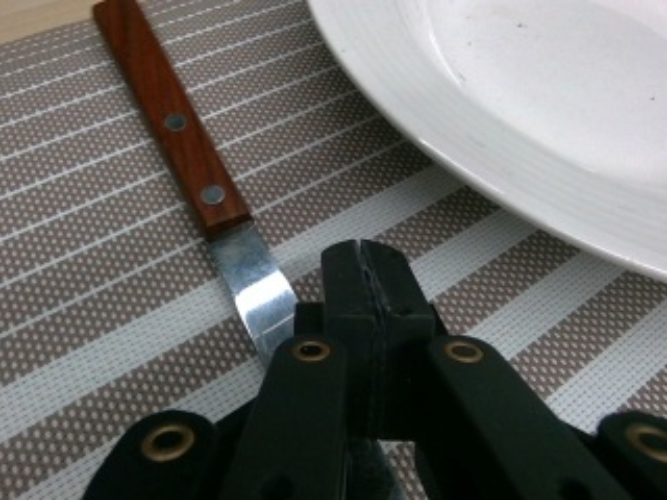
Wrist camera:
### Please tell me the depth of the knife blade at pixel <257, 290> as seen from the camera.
4.3 in.

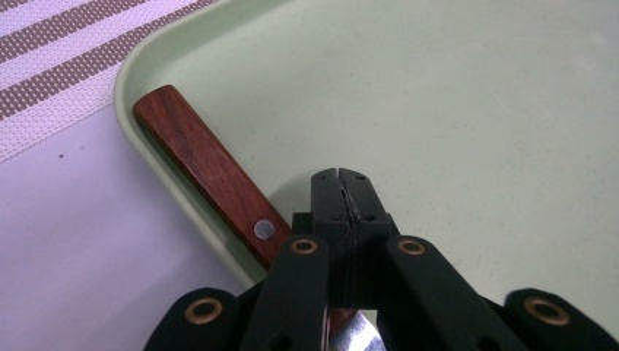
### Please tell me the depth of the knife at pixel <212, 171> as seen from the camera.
4.0 in.

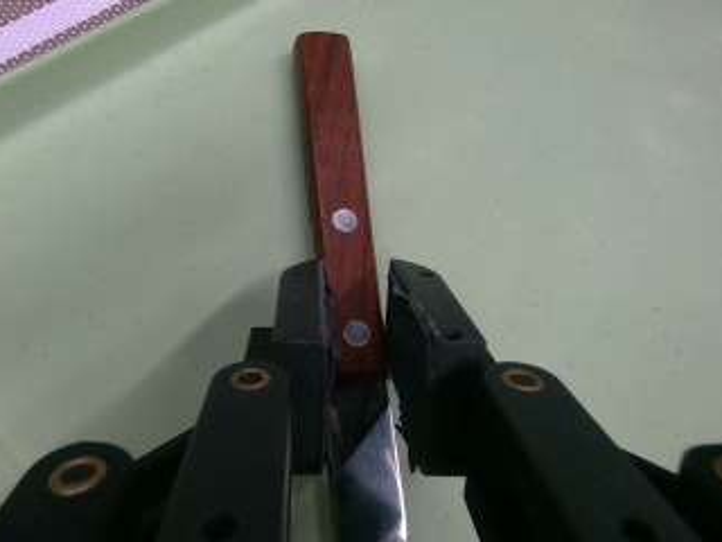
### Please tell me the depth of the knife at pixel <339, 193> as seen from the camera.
4.2 in.

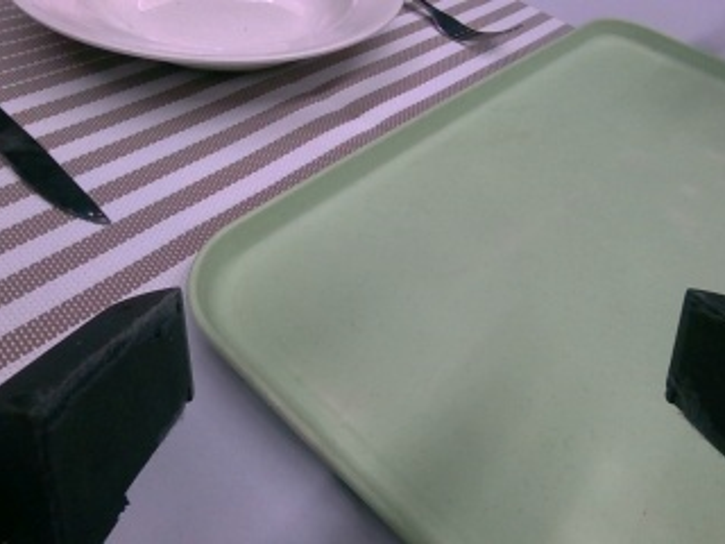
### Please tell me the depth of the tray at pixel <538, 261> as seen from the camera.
7.9 in.

